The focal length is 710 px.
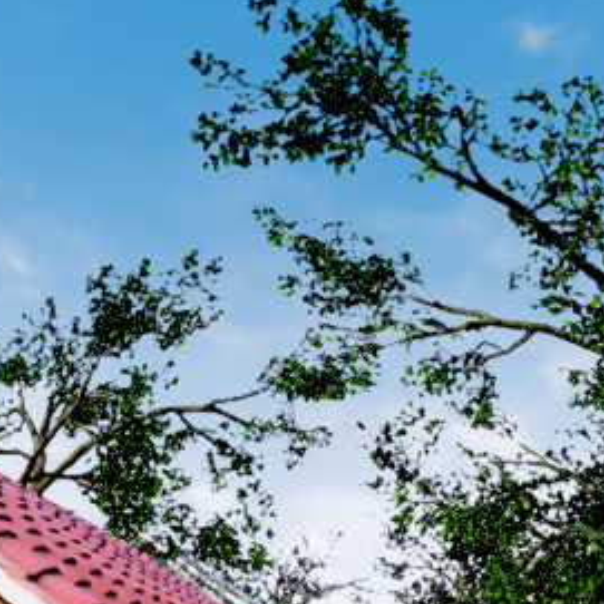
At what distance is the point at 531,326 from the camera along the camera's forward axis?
1505cm

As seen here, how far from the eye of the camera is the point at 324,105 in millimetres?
11002

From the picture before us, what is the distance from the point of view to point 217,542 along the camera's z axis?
89.6 feet

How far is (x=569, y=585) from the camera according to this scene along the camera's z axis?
12469 mm

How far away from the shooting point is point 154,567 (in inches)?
515

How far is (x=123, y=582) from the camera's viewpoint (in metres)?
8.03
